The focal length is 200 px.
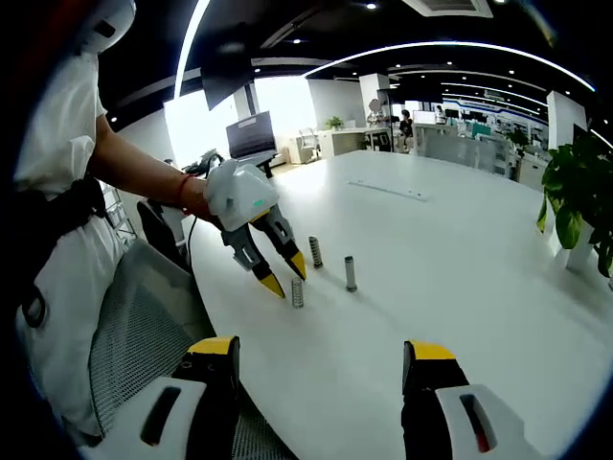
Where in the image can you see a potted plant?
[575,205]

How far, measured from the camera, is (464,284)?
9.99 inches

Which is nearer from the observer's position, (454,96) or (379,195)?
(379,195)

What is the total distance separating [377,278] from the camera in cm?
30.7

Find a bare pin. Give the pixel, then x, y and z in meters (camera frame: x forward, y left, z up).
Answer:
(351, 274), at (0.280, -0.050, -0.041)

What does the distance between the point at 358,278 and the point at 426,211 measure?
0.290m

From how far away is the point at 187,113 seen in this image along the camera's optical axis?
2.839m

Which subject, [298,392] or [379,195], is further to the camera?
[379,195]

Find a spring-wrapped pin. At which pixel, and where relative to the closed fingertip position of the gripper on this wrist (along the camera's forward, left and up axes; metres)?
(314,252), offset (0.211, 0.006, 0.050)

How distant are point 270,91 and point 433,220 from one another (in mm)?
5027

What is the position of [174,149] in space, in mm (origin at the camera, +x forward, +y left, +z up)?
(3002, 2803, 1898)

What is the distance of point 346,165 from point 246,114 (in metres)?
3.990

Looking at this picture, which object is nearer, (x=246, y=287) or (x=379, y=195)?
(x=246, y=287)

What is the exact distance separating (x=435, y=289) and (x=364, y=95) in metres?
6.217

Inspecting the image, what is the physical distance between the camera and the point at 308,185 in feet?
2.463

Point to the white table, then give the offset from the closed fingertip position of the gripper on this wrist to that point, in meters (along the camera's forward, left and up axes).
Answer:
[460, 278], offset (0.139, -0.229, 0.009)

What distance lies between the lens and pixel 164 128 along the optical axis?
8.723ft

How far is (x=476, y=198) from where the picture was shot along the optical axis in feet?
1.566

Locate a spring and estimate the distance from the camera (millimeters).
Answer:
[298,292], 305 millimeters

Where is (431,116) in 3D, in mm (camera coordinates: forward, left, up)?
(2112, -1643, 1829)

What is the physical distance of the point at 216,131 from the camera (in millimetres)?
3406

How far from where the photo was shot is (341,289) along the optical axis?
30.1cm
